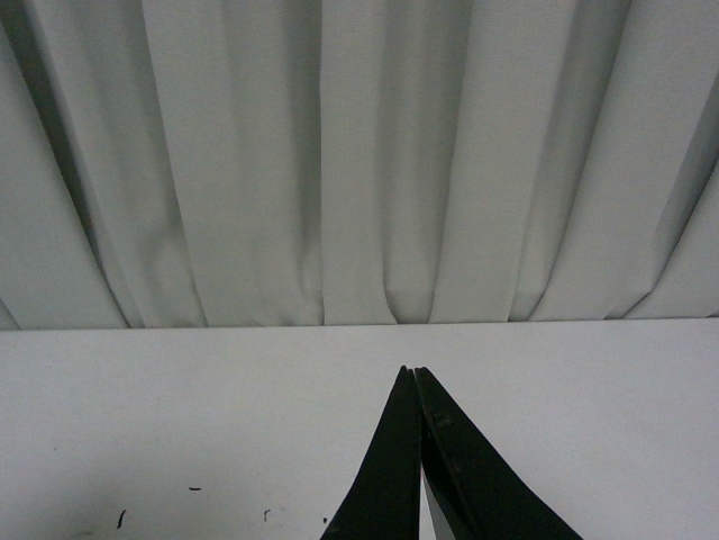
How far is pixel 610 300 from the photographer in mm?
519

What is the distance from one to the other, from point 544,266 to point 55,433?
1.710 ft

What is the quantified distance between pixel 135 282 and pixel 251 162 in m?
0.206

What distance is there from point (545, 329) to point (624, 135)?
0.242 m

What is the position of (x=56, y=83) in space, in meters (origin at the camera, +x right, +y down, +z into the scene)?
(-0.262, -0.165, 0.382)

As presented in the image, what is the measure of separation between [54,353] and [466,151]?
0.504m

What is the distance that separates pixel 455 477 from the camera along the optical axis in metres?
0.066

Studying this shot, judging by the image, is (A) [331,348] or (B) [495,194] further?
(A) [331,348]

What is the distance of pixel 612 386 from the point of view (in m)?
0.459

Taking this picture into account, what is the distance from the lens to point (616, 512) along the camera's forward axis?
34.4 centimetres

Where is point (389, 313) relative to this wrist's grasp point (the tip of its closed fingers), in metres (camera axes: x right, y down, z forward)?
(0.027, 0.023, 0.436)

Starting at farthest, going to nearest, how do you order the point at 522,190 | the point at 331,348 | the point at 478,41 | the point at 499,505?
1. the point at 331,348
2. the point at 522,190
3. the point at 478,41
4. the point at 499,505

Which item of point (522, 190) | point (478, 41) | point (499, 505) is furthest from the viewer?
point (522, 190)

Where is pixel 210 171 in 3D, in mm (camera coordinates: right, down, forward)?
(-137, -95, 409)

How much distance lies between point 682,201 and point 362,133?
1.098 ft

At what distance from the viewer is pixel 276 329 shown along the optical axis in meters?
0.549

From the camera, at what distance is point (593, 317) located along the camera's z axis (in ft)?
1.782

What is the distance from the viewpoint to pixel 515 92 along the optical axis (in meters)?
0.364

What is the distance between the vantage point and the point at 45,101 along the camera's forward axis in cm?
40.4

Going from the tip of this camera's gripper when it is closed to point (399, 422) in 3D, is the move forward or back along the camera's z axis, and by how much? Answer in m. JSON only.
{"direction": "back", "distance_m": 0.021}

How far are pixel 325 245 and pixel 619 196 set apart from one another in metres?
0.288

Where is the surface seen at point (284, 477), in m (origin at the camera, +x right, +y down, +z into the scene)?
(-0.063, 0.170, 0.374)

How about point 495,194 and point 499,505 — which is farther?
point 495,194

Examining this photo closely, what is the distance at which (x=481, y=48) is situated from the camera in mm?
348

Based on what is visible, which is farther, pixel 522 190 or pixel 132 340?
pixel 132 340

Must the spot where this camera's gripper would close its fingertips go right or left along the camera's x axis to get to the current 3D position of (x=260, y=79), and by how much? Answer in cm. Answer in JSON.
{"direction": "left", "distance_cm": 9.1}

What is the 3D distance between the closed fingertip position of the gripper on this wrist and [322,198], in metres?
0.333
